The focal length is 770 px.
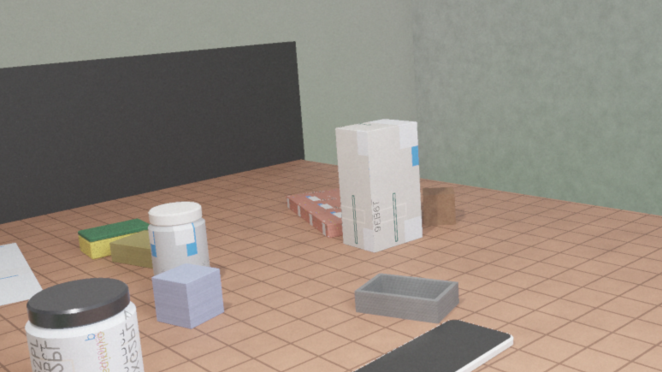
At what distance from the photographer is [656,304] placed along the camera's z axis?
794 millimetres

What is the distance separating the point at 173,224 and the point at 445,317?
33.0 cm

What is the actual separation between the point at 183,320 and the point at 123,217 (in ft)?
1.815

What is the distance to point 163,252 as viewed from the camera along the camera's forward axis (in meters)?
0.905

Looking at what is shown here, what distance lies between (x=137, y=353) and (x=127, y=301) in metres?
0.045

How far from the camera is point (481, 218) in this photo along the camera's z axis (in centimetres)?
116.5

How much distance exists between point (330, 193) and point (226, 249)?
266 mm

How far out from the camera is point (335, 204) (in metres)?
1.231

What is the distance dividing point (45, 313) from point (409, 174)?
1.897 feet

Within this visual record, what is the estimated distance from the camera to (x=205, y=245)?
92.9 centimetres

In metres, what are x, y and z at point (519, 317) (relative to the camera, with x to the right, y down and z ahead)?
(0.194, 0.135, 0.788)

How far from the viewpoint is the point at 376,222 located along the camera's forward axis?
1.031 meters

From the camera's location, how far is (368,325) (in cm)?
79.8

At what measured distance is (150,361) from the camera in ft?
2.469

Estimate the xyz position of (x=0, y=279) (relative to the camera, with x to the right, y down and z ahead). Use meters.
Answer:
(-0.444, 0.125, 1.044)

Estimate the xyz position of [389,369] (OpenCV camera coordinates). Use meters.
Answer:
(0.052, 0.162, 0.678)

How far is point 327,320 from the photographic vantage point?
820mm

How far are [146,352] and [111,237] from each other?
372mm
